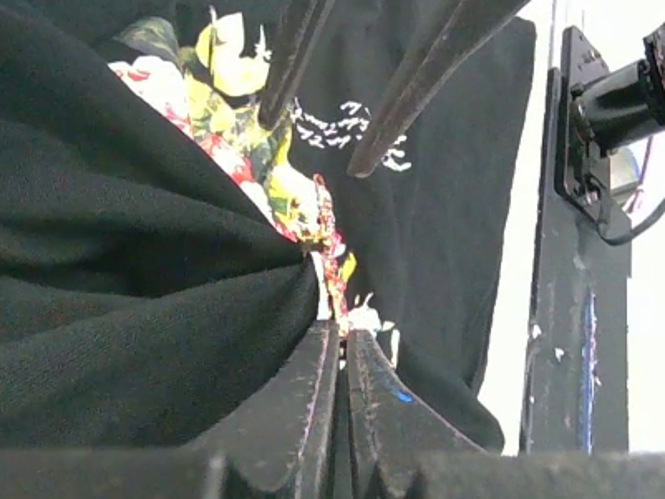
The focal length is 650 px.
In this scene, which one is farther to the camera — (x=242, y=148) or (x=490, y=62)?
(x=490, y=62)

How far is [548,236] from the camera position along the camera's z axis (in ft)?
1.536

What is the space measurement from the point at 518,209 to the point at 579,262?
0.081m

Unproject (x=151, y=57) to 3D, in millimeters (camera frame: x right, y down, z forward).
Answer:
(-66, -70, 240)

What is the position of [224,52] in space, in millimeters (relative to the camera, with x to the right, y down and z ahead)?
(-47, -86, 285)

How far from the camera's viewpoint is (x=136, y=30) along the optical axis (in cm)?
24.8

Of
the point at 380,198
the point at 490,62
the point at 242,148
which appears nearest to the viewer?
the point at 242,148

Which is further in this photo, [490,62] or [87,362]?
[490,62]

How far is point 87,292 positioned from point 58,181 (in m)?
0.031

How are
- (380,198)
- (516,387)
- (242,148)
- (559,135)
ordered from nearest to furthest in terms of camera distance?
1. (242,148)
2. (380,198)
3. (516,387)
4. (559,135)

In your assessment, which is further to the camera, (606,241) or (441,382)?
(606,241)

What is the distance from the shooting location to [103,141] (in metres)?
0.185

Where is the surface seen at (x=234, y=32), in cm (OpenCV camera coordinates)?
(-4.3, -9.6, 28.9)

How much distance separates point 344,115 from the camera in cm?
33.4

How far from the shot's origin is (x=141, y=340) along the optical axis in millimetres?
162

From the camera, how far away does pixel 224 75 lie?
28.5cm

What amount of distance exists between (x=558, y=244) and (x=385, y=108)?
0.360m

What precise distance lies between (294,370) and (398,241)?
21.3 centimetres

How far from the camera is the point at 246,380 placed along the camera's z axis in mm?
172

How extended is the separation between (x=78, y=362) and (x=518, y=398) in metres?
0.297

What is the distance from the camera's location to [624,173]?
1.955 ft

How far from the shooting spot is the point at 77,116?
183 mm

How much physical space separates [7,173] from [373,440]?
14.5 centimetres
